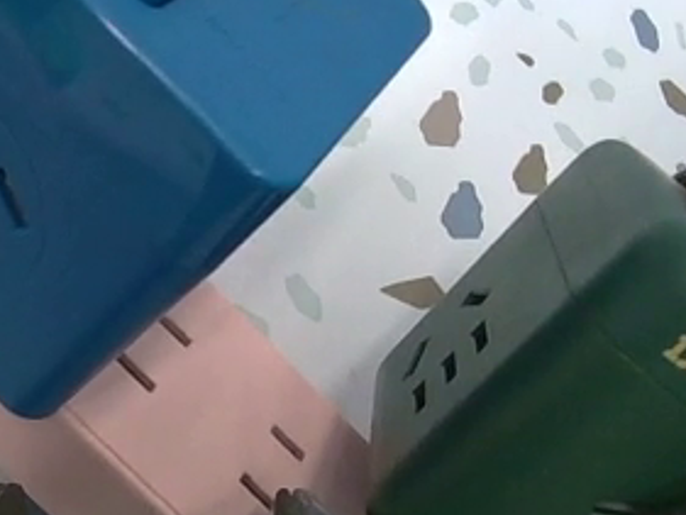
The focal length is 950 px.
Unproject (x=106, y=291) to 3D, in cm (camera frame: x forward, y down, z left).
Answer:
(11.1, 0.4, 2.8)

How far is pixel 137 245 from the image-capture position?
10.6cm

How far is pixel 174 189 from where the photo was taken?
0.102 m

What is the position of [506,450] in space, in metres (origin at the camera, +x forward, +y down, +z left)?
(0.122, 0.024, -0.020)

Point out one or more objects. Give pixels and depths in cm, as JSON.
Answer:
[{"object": "green cube", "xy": [626, 462], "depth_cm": 11.9}]

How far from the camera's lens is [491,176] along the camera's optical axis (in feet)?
0.868

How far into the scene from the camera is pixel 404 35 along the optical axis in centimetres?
13.0

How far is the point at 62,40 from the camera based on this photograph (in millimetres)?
99

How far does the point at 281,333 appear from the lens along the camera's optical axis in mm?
206

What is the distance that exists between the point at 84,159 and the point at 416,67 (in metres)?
0.171

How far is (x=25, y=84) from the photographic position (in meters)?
0.102

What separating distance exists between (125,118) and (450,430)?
5.9 cm

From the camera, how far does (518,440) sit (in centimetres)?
12.1

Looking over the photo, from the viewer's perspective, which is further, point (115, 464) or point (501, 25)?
point (501, 25)

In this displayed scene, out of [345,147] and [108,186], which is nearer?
[108,186]

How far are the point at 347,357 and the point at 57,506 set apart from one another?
3.32 inches

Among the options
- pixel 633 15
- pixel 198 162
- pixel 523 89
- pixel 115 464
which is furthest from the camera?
pixel 633 15
